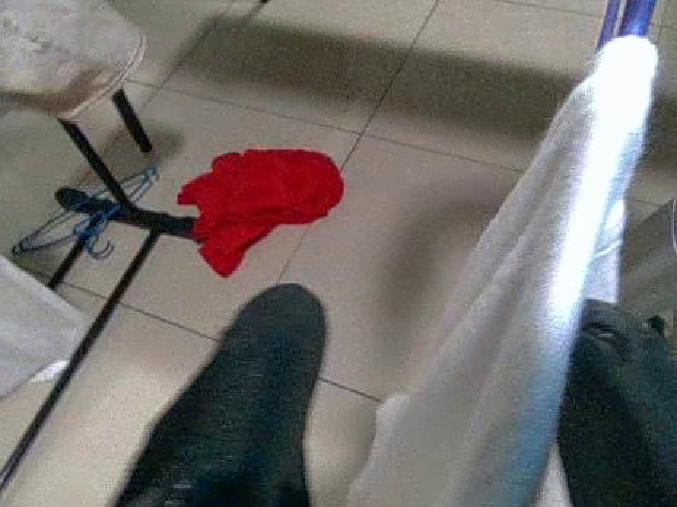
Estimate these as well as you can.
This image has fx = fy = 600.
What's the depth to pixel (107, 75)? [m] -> 0.893 m.
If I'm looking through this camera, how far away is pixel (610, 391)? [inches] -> 2.6 in.
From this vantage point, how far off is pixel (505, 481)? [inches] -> 2.8 in.
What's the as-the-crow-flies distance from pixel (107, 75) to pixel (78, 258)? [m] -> 0.467 m.
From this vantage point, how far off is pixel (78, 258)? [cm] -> 122.3 cm.
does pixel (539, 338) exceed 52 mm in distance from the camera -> Yes.
